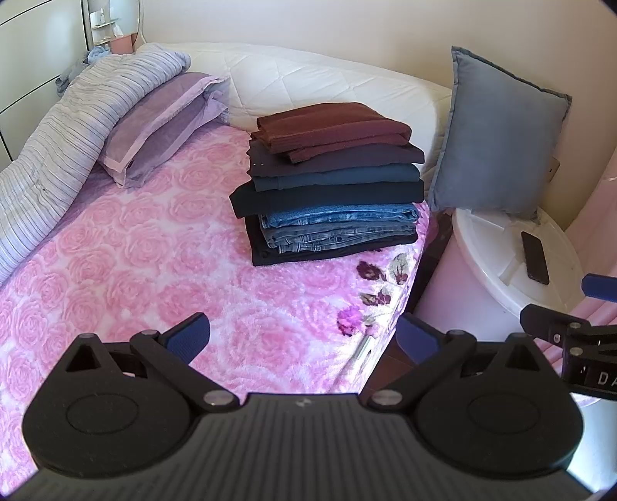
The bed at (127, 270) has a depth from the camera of 537 millimetres.
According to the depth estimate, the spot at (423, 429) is 46 millimetres from the camera.
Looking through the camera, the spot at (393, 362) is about 933 millimetres away.
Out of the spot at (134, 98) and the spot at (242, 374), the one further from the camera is the spot at (134, 98).
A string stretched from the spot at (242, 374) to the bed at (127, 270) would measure 345 millimetres.
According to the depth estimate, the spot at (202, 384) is 65 millimetres from the camera.
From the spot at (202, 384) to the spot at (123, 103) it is 836 millimetres.
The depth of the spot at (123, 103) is 602 millimetres.
